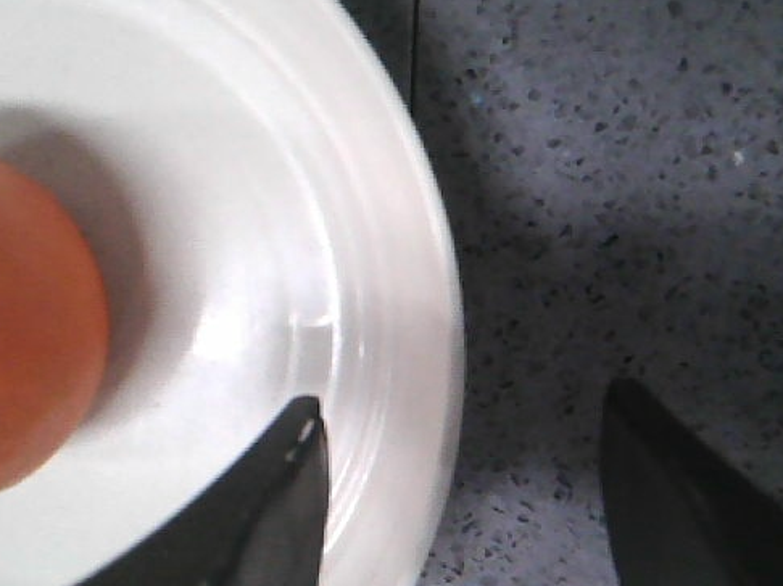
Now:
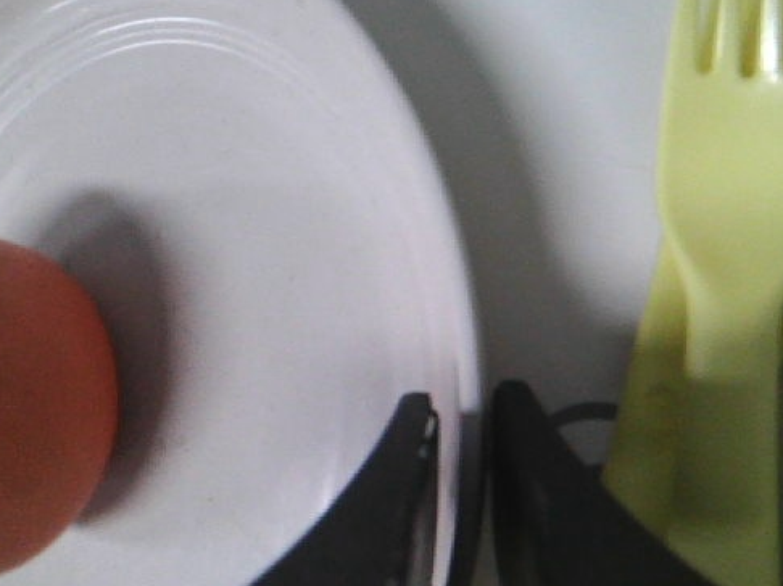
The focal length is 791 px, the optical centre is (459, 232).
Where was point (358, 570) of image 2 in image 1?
on the gripper
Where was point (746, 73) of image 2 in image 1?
out of view
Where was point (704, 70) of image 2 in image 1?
out of view
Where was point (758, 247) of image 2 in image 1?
out of view
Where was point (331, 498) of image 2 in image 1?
on the gripper
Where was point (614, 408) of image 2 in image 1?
out of view
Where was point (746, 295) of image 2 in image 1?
out of view
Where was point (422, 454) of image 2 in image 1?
on the gripper
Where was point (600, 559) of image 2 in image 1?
on the gripper
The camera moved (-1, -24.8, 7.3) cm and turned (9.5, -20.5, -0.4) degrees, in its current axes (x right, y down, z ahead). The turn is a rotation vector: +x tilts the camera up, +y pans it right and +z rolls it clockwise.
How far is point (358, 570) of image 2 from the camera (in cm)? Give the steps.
Match in image 1: it moves with the camera, so can't triangulate
Depth by eye ~ 7.1 cm
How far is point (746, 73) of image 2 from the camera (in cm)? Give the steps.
Match in image 1: out of view, so can't triangulate
Depth by eye ~ 11.9 cm
